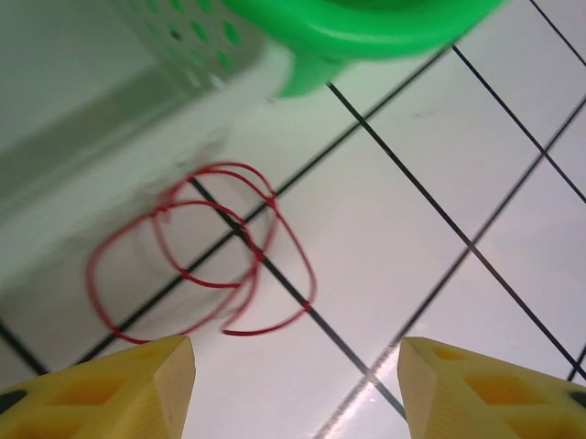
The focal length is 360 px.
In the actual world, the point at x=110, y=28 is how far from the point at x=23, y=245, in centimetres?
14.4
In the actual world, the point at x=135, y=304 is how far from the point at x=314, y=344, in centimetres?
8.7
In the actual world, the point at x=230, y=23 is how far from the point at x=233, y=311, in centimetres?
12.1
